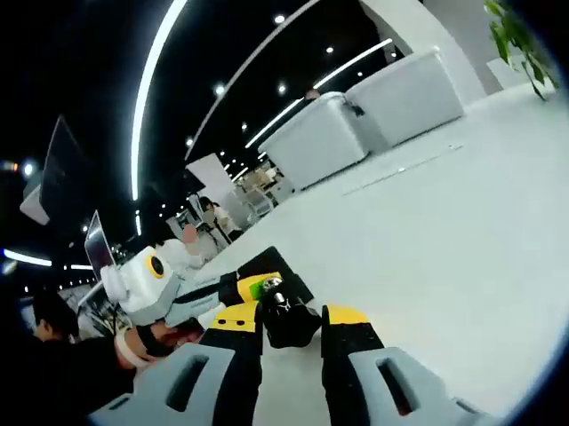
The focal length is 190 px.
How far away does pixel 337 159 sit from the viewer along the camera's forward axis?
2.274 ft

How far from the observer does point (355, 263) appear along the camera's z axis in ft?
0.577

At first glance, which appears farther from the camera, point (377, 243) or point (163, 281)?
point (377, 243)

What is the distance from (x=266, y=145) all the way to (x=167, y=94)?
256.2 cm

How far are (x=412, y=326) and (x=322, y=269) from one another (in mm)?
126

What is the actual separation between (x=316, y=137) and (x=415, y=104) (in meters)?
0.391

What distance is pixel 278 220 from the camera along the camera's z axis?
0.570 metres

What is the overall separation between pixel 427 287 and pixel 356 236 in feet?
0.417

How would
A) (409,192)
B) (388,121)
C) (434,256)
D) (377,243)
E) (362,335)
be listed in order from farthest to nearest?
(388,121)
(409,192)
(377,243)
(434,256)
(362,335)

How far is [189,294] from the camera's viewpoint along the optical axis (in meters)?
0.166

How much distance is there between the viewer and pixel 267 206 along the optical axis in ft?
10.302

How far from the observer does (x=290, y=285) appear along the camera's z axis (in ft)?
0.474

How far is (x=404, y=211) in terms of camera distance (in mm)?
199

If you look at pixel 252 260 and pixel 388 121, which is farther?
pixel 388 121

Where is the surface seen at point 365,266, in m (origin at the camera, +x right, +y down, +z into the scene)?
(0.068, 0.049, 0.161)

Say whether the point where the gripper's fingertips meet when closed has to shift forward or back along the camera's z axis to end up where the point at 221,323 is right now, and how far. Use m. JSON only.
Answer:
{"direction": "back", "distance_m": 0.051}

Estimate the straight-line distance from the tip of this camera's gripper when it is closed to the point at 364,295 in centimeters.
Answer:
4.5

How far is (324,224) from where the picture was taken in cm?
31.9

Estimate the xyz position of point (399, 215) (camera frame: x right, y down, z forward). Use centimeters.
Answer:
(12.8, 0.2, 19.9)

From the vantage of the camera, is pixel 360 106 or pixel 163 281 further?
pixel 360 106

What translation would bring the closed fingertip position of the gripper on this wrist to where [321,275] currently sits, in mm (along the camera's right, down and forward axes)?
(18, 10, 61)

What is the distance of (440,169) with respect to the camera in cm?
21.8

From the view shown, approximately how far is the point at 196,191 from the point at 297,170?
1372 millimetres

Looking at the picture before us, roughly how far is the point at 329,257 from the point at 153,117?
10.967 ft

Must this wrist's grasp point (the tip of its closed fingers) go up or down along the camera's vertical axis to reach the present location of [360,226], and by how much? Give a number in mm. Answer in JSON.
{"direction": "up", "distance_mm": 38}

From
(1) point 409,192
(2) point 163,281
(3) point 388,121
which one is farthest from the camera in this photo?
(3) point 388,121

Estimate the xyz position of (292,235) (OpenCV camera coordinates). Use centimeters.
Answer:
(0.0, 4.2, 36.5)
